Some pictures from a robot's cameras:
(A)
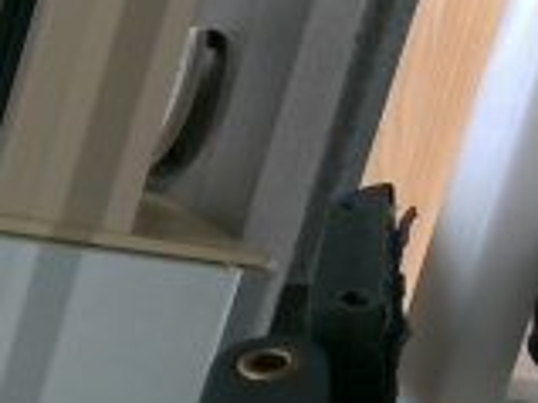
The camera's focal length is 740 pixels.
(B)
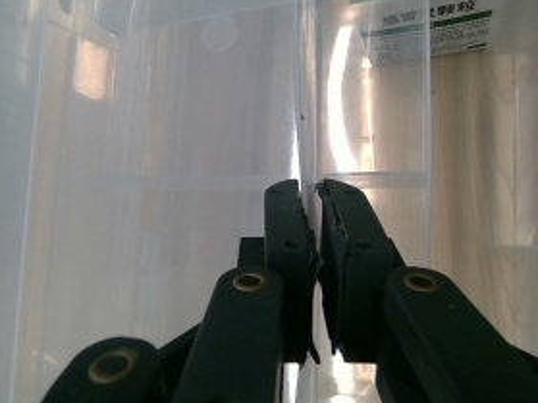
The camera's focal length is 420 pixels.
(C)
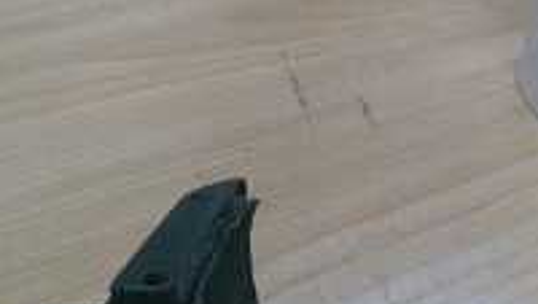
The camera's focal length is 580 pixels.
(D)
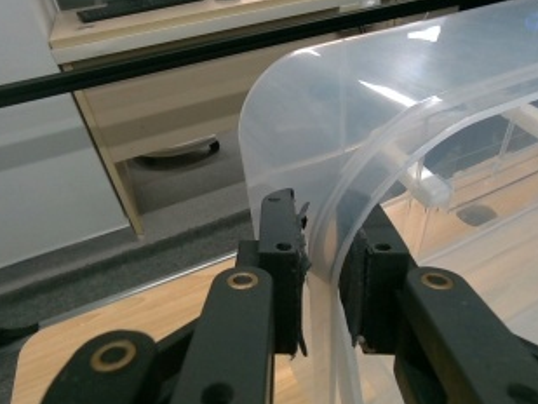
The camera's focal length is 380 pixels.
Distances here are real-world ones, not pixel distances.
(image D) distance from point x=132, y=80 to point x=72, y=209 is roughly 1.6 feet
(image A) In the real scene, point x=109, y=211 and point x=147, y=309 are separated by 0.7 feet, point to point.
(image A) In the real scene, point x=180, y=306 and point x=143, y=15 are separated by 1.9 feet, point to point.
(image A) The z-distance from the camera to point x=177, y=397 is 5.2 feet.
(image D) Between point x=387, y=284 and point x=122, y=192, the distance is 4.5 feet.
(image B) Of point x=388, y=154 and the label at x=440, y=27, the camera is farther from point x=388, y=154.
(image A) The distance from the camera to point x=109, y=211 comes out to 4.7 feet.
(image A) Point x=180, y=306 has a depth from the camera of 5.0 feet.
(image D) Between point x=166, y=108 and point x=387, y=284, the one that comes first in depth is point x=387, y=284.
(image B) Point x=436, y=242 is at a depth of 0.9 feet.
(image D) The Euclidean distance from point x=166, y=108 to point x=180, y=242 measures 1.6 feet.
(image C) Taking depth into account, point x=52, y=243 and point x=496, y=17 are 0.6 feet apart.
